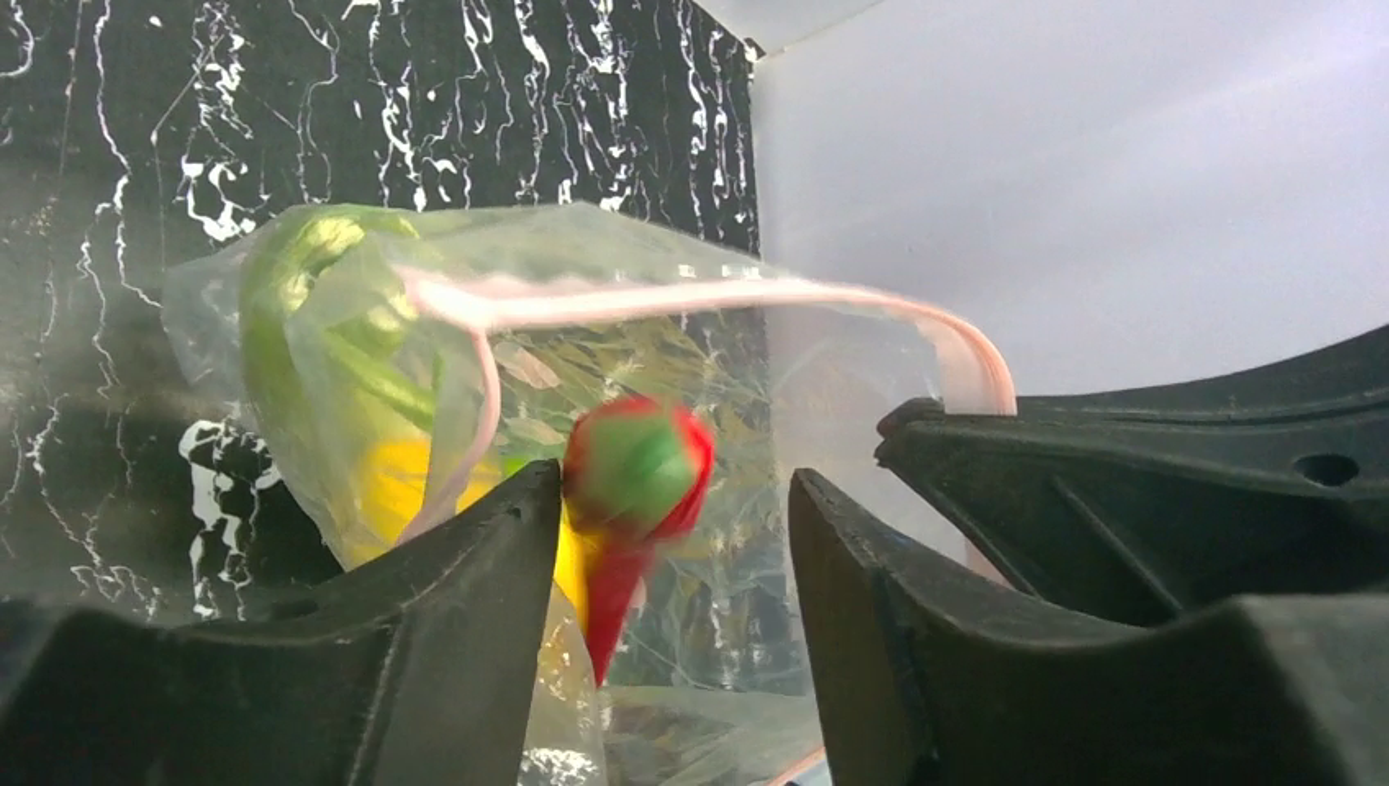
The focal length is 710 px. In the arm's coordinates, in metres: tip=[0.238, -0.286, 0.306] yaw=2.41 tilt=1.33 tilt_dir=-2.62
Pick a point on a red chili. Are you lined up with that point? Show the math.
Red chili: pixel (633, 485)
Where the gripper would land if lowered straight down: (179, 553)
Offset right in the image ≈ -0.013 m (measured parallel to the ground, though from here the point appears right of the landing spot)
Offset up in the image ≈ -0.002 m
Image right, in the arm's axes = (cos(yaw), sin(yaw)) = (cos(2.41), sin(2.41)) = (-0.744, 0.668)
Image up, in the arm's axes = (-sin(yaw), cos(yaw)) = (-0.668, -0.744)
Move = offset right * image right + offset up * image up = -0.013 * (-0.744, 0.668) + (-0.002) * (-0.668, -0.744) = (0.011, -0.007) m
New position = tip + move = (0.238, -0.286) + (0.011, -0.007) = (0.249, -0.293) m
Distance to move = sqrt(0.011^2 + (-0.007)^2) = 0.013 m
Lined up (within 0.02 m)? 0.013 < 0.02, so yes
